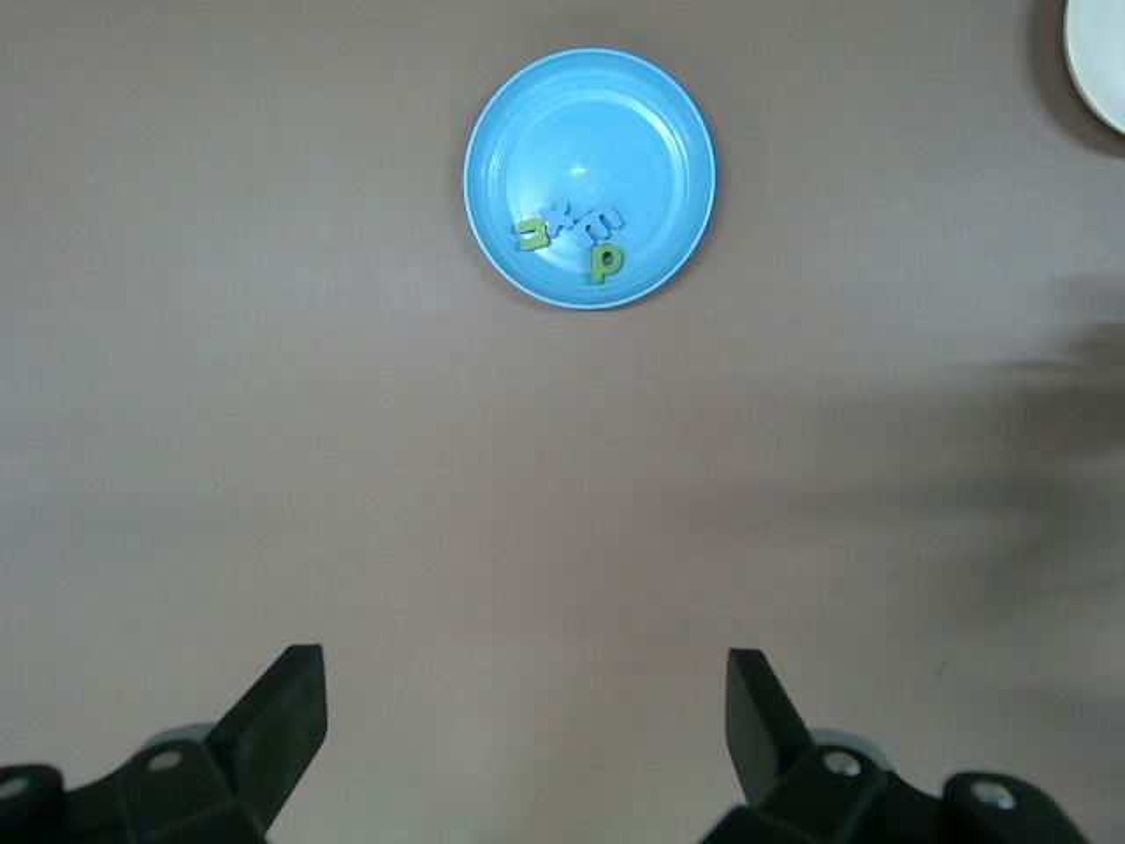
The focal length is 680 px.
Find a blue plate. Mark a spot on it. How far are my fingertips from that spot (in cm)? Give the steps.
Where the fingertips would meet: pixel (525, 687), depth ~ 16.4 cm
Blue plate: pixel (591, 157), depth ~ 55.4 cm
Forward = object depth - fingertip depth = 55.4 - 16.4 = 39.0 cm
Right of the fingertips ~ 2.9 cm
Down from the fingertips ~ -28.4 cm
Total distance = sqrt(forward**2 + right**2 + down**2) = sqrt(39.0**2 + 2.9**2 + (-28.4)**2) = 48.3 cm
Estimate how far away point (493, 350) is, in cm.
58.9
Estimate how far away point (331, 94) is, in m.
0.564
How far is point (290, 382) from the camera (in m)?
0.605
